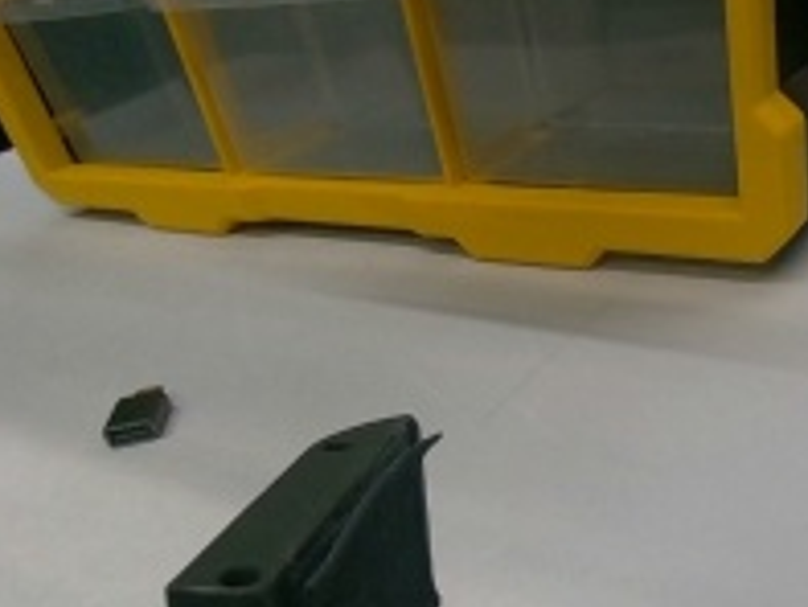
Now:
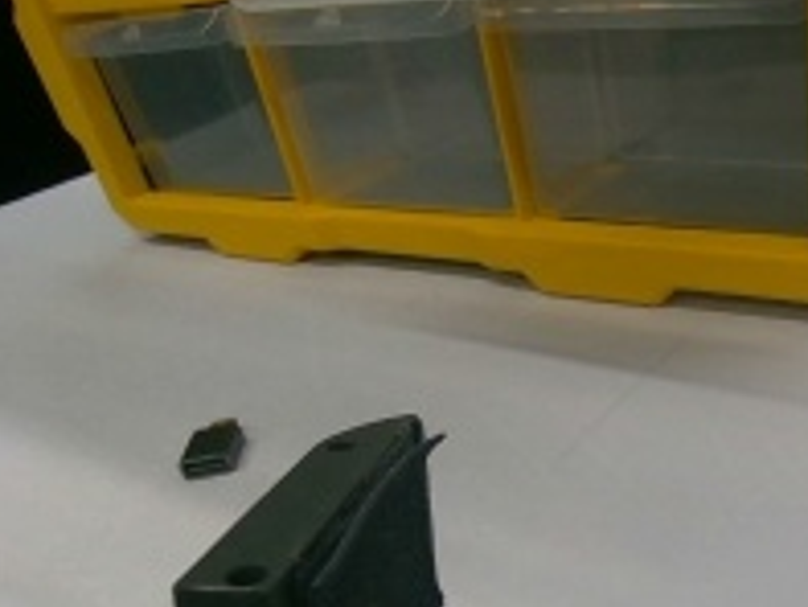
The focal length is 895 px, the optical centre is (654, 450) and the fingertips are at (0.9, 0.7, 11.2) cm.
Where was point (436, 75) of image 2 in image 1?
[363, 42]
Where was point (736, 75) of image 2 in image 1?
[668, 43]
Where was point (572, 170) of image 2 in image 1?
[502, 135]
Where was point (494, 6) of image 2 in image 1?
out of view
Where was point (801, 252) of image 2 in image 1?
[724, 211]
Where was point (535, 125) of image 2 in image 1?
[461, 88]
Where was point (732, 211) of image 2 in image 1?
[658, 172]
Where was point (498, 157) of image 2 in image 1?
[425, 123]
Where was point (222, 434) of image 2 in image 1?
[147, 401]
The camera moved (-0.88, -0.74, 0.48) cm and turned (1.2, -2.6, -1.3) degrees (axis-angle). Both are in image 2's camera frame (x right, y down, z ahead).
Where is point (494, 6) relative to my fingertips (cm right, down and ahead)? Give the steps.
In image 1: out of view, so can't triangulate
Depth by eye: about 28.6 cm
Right of the camera = (x - centre x) * depth / focal length = (494 - 654) * 28.6 / 895 = -5.1 cm
Down from the camera = (y - centre y) * depth / focal length = (6 - 450) * 28.6 / 895 = -14.2 cm
From the fingertips = (right, down, depth) - fingertips = (-5.1, -14.2, 28.6) - (0.9, 0.7, 11.2) = (-6.0, -14.9, 17.4) cm
Between the fingers? no
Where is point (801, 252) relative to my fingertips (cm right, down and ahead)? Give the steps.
In image 1: (724, 211)
Lens distortion: small
Without the rotation = (724, 211) rotated by (-1.2, 2.6, 1.3) degrees = (770, 232)
Shift in x = 770 - 801 = -31 px
Pixels from centre = 770 - 654 = 116 px
Depth = (focal length * move right - pixels from centre * move ahead) / shift = (895 * (-0.88) - 116 * 0.48) / (-31) = (-787.6 - 55.68) / (-31) = -843.28 / (-31) = 27.2 cm
Right of the camera = (x - centre x) * depth / focal length = (801 - 654) * 27.2 / 895 = 4.5 cm
Down from the camera = (y - centre y) * depth / focal length = (252 - 450) * 27.2 / 895 = -6.0 cm
From the fingertips = (right, down, depth) - fingertips = (4.5, -6.0, 27.2) - (0.9, 0.7, 11.2) = (3.6, -6.7, 16.0) cm
Between the fingers? no
